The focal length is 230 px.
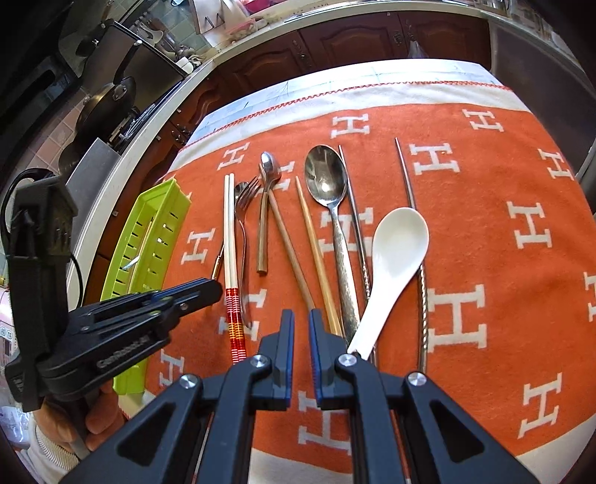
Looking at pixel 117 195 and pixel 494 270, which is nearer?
pixel 494 270

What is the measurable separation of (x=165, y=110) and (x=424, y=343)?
701 millimetres

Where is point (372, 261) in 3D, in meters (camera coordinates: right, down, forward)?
(0.052, 0.003, 0.157)

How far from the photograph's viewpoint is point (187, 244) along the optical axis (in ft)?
0.856

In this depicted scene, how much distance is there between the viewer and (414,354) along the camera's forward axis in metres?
0.126

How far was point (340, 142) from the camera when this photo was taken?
228 millimetres

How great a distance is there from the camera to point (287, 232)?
7.88 inches

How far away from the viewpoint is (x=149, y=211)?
326mm

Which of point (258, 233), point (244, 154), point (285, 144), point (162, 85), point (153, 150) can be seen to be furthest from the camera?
point (162, 85)

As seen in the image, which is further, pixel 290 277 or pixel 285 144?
pixel 285 144

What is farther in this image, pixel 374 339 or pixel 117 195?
pixel 117 195

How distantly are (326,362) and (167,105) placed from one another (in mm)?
686

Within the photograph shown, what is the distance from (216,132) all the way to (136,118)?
0.481 meters

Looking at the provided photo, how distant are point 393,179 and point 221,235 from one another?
0.185m

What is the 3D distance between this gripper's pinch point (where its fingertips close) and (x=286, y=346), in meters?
0.040

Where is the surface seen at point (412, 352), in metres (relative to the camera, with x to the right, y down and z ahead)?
(0.075, 0.063, 0.127)

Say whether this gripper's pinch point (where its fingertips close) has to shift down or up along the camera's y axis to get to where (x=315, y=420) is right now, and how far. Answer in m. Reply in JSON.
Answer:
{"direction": "down", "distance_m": 0.080}

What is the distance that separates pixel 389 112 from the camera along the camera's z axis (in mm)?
222

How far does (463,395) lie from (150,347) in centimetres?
18.9

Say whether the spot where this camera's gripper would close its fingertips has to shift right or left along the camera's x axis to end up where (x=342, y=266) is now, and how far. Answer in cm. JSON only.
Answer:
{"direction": "right", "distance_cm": 3.2}

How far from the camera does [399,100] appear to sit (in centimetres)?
22.4

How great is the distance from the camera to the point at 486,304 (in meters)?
0.115

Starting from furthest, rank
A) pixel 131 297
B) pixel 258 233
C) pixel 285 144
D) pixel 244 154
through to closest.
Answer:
pixel 244 154 > pixel 285 144 > pixel 258 233 > pixel 131 297

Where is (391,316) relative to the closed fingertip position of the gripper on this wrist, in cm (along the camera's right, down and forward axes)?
(6.2, 0.4, 1.4)

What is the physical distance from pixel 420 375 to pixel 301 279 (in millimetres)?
121

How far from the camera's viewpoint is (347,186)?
0.640ft

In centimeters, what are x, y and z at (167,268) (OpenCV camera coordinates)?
(-17.2, 1.5, 26.3)
